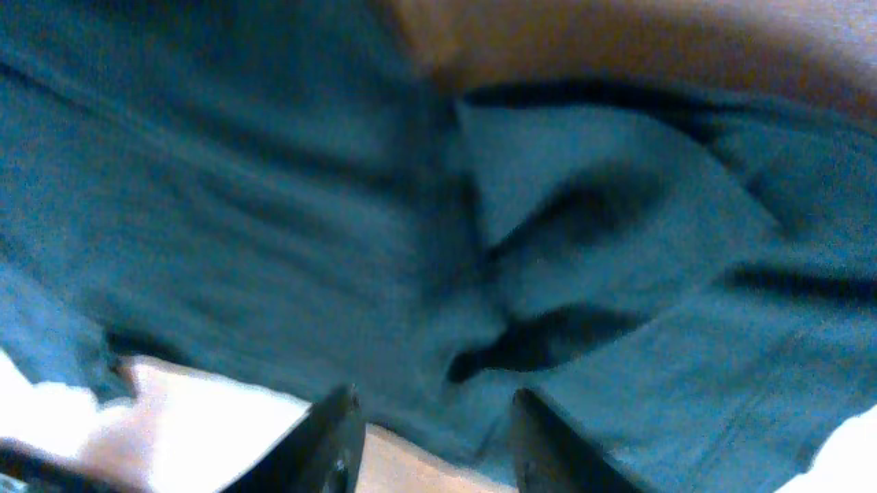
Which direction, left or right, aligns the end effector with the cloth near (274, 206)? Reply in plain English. To bring the tool in line with the cloth near (274, 206), nudge it left.
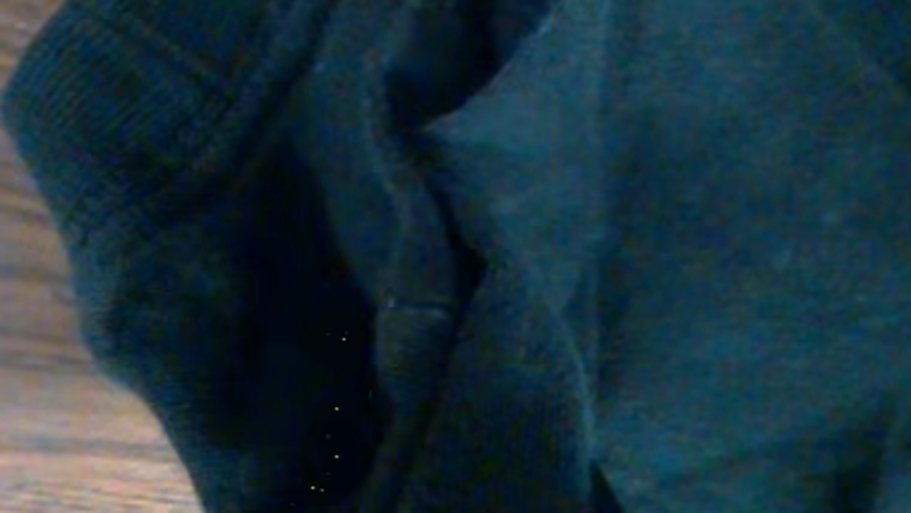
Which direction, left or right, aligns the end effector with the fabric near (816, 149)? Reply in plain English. To bring the tool in line with the fabric near (816, 149), nudge it right.
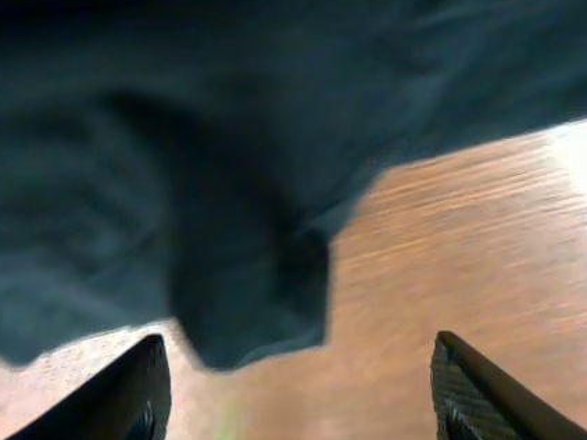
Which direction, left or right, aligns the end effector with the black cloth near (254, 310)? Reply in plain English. To bring the tool in line with the black cloth near (254, 310), nudge it left.
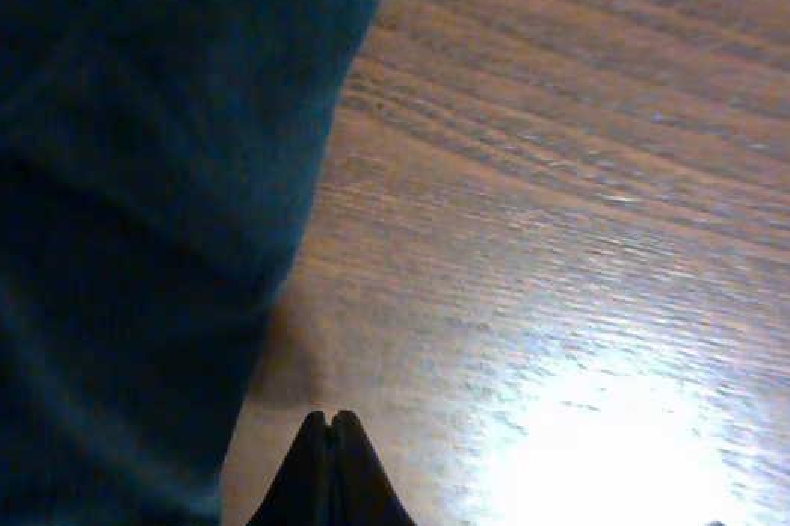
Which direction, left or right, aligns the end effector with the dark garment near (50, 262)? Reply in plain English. To bring the tool in line with the dark garment near (50, 262), nudge it left.
